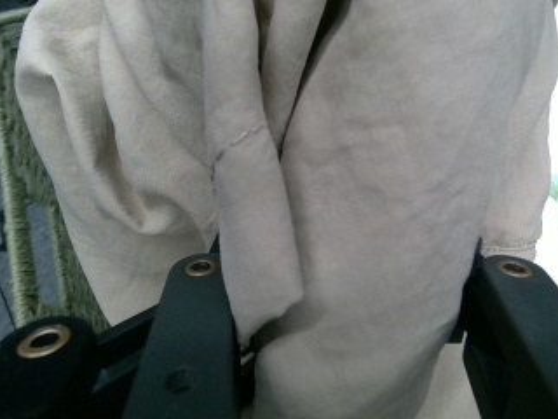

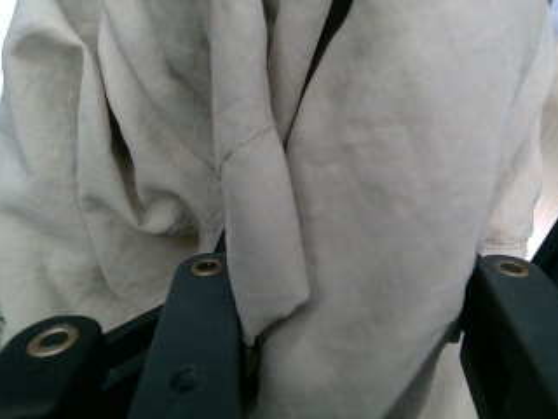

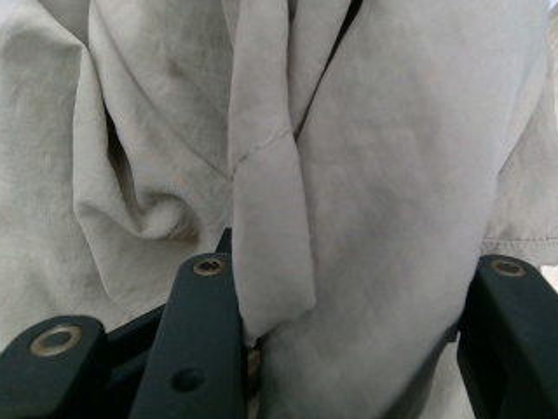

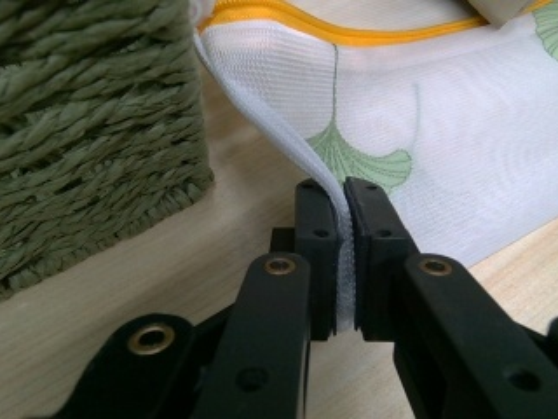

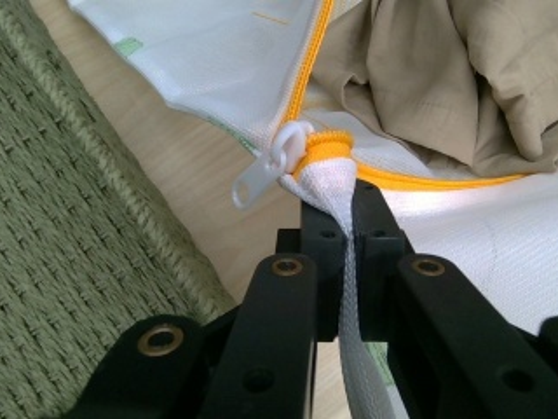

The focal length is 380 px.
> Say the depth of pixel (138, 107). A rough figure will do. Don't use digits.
twenty-five centimetres
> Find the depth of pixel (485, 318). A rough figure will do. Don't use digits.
six centimetres
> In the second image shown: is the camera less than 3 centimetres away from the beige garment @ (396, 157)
no
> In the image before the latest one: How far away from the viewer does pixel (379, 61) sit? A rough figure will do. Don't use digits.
fourteen centimetres
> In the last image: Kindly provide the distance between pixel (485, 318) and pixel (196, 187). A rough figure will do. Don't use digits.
twenty-one centimetres
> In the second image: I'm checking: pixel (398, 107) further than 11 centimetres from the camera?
no
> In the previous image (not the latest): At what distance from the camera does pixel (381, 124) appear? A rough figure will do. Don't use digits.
thirteen centimetres
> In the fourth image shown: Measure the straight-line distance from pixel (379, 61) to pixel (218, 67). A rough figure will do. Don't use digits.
seven centimetres
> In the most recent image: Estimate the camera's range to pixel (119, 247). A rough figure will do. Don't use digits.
twenty-three centimetres
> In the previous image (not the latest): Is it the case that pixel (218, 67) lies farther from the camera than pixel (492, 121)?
no
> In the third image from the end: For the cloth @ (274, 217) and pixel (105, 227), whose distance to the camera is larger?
pixel (105, 227)
